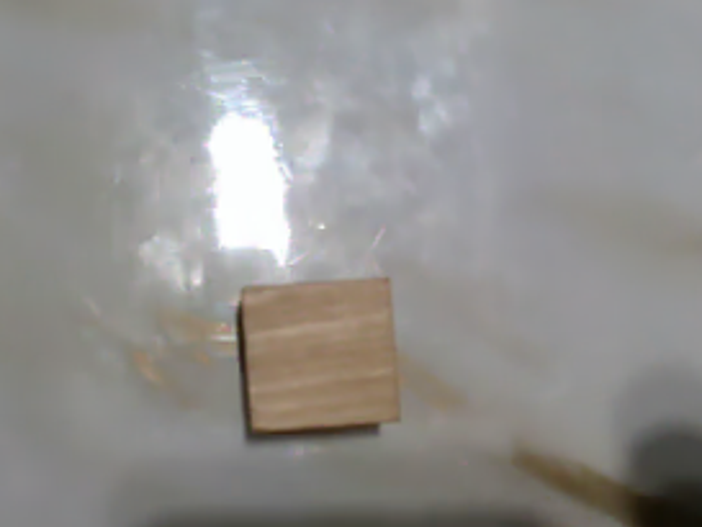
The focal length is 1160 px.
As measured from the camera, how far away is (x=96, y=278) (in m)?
0.258

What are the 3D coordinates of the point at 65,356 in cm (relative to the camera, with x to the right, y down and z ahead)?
(-6.4, 2.1, 25.6)

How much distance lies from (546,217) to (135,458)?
107 millimetres

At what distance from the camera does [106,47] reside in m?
0.263

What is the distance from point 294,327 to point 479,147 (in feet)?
0.218

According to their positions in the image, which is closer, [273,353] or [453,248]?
[273,353]

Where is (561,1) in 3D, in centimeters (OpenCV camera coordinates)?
(4.6, -5.8, 27.5)

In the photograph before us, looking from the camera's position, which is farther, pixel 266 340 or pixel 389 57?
pixel 389 57

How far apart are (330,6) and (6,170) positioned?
0.082 m

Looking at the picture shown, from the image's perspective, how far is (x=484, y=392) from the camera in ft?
0.873

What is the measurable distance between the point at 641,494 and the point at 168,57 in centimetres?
14.4

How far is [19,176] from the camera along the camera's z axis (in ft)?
0.848

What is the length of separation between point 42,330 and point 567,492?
0.123 m

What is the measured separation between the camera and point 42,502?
0.829ft

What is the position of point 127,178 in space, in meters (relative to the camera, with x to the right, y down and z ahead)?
(-0.050, -0.019, 0.261)

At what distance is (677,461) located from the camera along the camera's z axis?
0.883 feet

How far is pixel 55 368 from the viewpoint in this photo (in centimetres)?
25.6

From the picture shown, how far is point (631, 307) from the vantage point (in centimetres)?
27.1

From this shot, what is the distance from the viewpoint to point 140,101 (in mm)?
263

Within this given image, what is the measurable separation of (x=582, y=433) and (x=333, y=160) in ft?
0.271

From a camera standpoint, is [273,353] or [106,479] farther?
[106,479]
